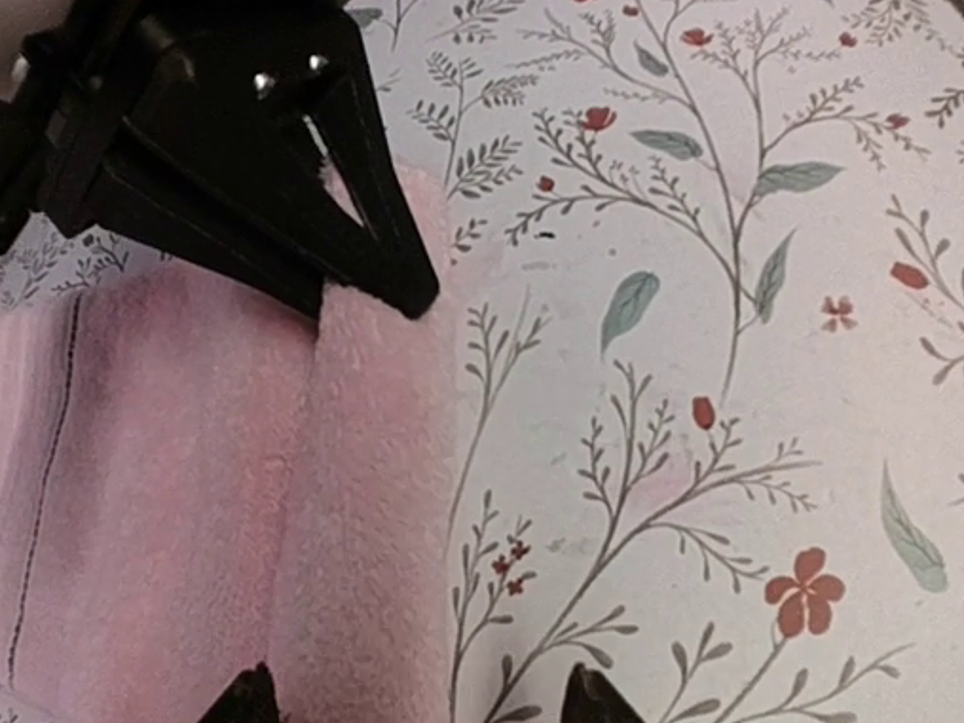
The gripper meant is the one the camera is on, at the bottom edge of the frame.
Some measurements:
how far do the fingers have to go forward to get to the thick roll located at (376, 555)
[cm]

2.3 centimetres

How far apart sideways are the gripper tips and the thick roll located at (376, 555), and in what direction in cm?

0.8 centimetres to the left

